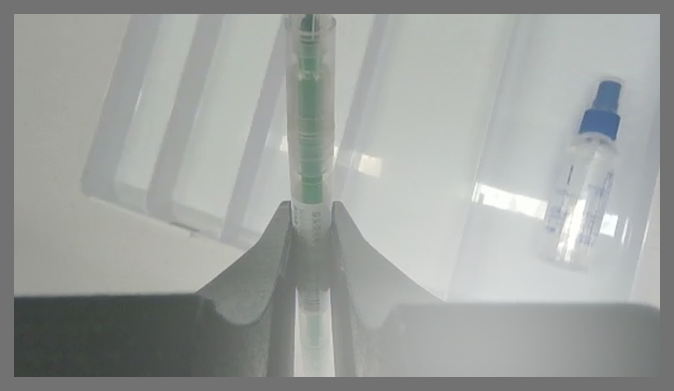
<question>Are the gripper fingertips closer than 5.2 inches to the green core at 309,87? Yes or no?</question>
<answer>Yes</answer>
